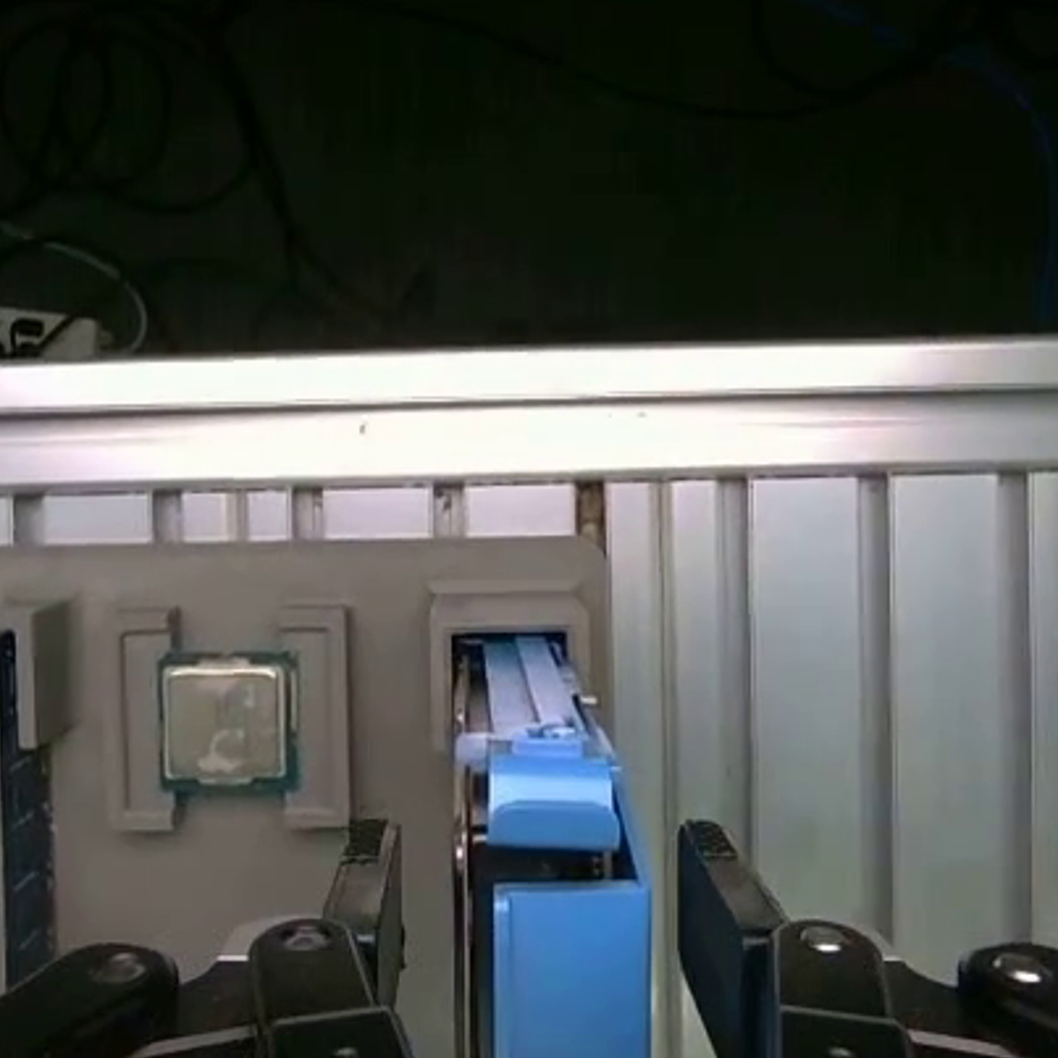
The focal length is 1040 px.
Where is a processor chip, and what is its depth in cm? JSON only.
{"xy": [227, 707], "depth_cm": 27.3}
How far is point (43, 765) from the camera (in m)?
0.281
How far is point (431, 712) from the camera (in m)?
0.257
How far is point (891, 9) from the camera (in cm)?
112.5
